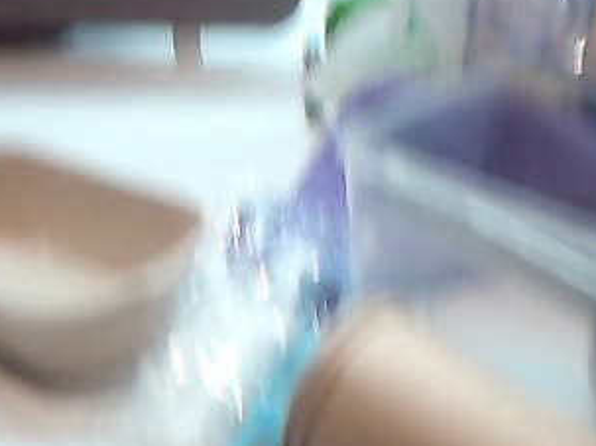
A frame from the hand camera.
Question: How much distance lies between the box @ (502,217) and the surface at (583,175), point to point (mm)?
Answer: About 146 millimetres

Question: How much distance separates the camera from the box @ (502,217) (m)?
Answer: About 0.300 metres

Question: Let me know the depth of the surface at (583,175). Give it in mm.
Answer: About 428 millimetres

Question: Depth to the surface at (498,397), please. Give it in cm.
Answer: About 27.6 centimetres

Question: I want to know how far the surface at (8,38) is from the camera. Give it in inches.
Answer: About 33.2 inches

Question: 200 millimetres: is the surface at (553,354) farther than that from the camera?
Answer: Yes

